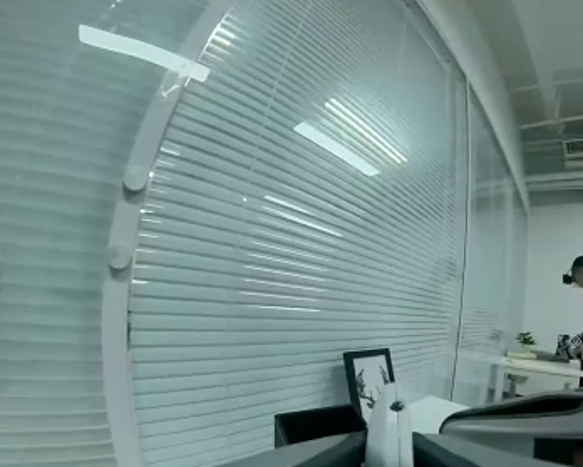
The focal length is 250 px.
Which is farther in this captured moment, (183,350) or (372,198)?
(372,198)

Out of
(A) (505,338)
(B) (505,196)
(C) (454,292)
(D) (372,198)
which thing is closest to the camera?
(D) (372,198)

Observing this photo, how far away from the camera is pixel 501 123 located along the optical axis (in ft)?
5.357

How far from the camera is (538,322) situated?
5.710ft

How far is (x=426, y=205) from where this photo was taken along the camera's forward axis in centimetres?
77.7

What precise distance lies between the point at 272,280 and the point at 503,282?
5.572 ft

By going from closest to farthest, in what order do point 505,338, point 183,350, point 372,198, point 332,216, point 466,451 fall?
1. point 466,451
2. point 183,350
3. point 332,216
4. point 372,198
5. point 505,338

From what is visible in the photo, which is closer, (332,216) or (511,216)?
(332,216)

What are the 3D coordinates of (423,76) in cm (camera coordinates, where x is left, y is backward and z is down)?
(-45.5, -88.7, -65.6)

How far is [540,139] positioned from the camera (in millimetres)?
2129

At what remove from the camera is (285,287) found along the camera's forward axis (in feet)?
1.546

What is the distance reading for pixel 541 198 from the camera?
7.186 feet

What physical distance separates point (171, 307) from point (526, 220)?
11.109 ft

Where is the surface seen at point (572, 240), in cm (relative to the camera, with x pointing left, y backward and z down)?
(-305.8, -175.9, -17.8)

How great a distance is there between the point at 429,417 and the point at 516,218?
2.210m

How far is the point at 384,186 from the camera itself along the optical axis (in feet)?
2.175

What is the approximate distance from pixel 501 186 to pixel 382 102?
1455 mm

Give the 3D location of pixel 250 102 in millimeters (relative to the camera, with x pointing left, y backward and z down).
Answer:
(82, -480, -236)

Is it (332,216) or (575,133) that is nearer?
(332,216)

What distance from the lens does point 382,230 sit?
637 millimetres

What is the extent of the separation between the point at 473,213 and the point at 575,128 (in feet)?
8.429

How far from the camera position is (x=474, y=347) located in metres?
0.924

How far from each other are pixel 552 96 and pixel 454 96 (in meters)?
2.028
